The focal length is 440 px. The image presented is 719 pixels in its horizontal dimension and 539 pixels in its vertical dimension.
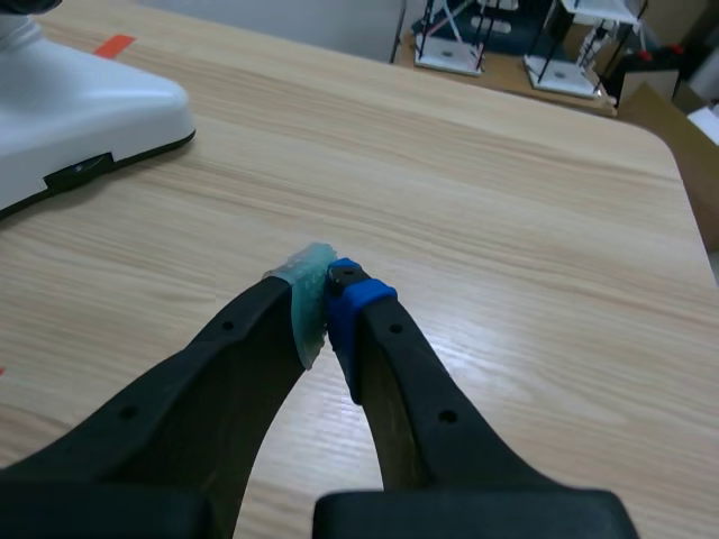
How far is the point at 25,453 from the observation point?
0.199 m

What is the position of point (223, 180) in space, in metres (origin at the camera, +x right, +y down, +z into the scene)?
(-0.106, -0.064, 0.323)

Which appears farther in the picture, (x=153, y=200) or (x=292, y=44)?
(x=292, y=44)

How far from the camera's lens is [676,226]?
1.177ft

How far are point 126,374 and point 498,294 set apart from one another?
0.226 metres

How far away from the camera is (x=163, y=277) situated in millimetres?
266

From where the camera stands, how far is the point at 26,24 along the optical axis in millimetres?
268

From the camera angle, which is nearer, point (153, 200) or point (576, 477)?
point (576, 477)

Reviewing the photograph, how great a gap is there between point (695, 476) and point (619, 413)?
46 mm

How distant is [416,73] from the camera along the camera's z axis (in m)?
0.455

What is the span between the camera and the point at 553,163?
0.388 meters

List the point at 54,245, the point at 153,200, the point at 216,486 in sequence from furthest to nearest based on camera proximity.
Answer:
1. the point at 153,200
2. the point at 54,245
3. the point at 216,486

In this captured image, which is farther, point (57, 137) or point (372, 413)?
point (57, 137)

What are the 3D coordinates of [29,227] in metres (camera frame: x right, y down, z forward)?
(-0.213, -0.025, 0.274)

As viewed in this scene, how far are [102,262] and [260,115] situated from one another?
18.3cm

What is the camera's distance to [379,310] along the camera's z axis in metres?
0.098

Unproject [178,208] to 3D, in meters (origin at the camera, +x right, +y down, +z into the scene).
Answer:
(-0.129, -0.040, 0.300)

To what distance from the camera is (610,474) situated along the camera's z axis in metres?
0.230

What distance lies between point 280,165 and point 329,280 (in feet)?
0.808

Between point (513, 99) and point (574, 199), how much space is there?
0.475 feet

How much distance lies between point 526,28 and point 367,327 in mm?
1303

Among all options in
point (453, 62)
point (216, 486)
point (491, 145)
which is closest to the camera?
point (216, 486)

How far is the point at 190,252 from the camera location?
280mm
